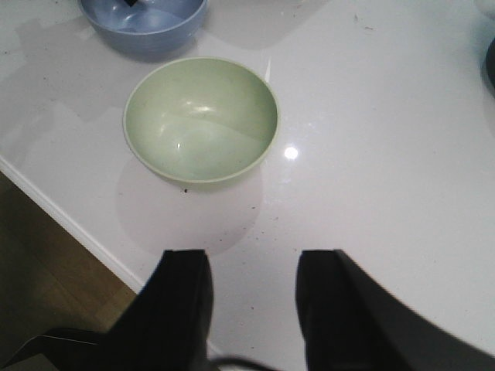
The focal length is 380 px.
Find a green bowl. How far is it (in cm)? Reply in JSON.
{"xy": [202, 115], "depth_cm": 38.0}
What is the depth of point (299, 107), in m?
0.410
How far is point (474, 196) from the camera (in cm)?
36.8
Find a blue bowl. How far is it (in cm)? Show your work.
Location: (160, 34)
Edges: (94, 28), (198, 28)
Size in the image = 198 − 94 = 104 px
Real size ≈ 10.3 cm
Depth = focal length × real size ÷ size in the image = 380 × 10.3 ÷ 104 = 37.6 cm
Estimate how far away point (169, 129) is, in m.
0.367
